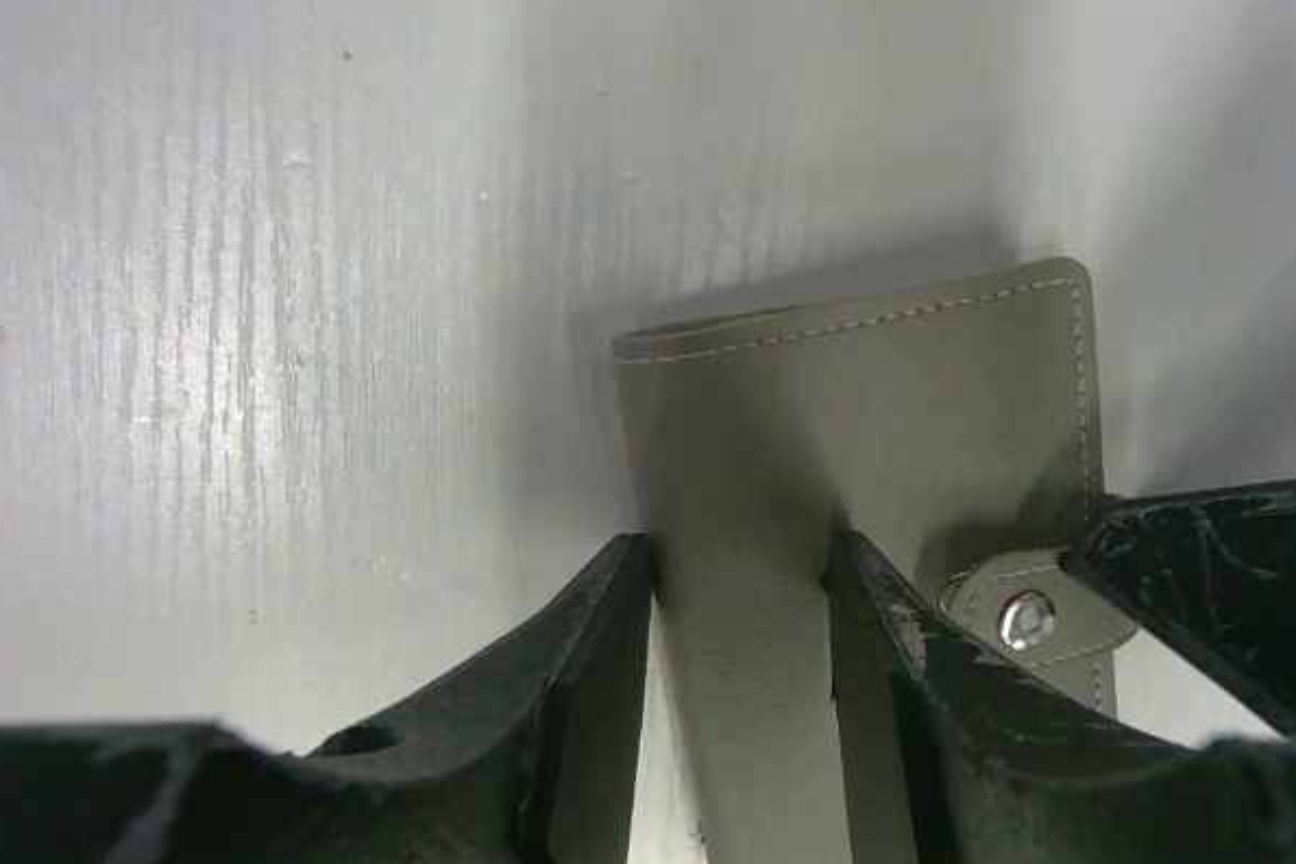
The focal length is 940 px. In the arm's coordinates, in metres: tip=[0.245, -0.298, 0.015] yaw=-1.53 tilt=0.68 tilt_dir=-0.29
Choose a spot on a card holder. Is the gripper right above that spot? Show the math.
Card holder: at (859, 412)
Going straight down, the gripper lands at: (738, 553)
Offset right in the picture ≈ 0.017 m
Offset up in the picture ≈ 0.023 m
Picture right, in the arm's axes = (cos(yaw), sin(yaw)) = (cos(-1.53), sin(-1.53)) = (0.041, -0.999)
Picture up, in the arm's axes = (-sin(yaw), cos(yaw)) = (0.999, 0.041)
Move = offset right · picture right + offset up · picture up = 0.017 · (0.041, -0.999) + 0.023 · (0.999, 0.041) = (0.024, -0.016) m
Target = tip + move = (0.245, -0.298) + (0.024, -0.016) = (0.269, -0.314) m
Distance to move = √(0.024² + (-0.016)²) = 0.029 m
Lined up (within 0.02 m)? 0.029 ≥ 0.02, so no
